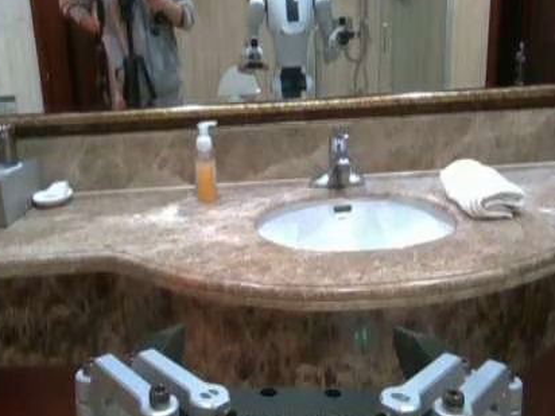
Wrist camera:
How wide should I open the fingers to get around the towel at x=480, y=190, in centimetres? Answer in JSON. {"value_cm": 8.8}
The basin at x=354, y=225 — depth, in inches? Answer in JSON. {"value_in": 33.7}
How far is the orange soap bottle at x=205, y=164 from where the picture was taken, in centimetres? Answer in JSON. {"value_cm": 92.2}
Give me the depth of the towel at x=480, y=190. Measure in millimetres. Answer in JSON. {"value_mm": 782}
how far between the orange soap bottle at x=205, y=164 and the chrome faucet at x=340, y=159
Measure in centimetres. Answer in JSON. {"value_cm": 28.8}
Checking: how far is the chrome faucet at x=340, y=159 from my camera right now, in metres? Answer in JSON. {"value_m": 0.934}
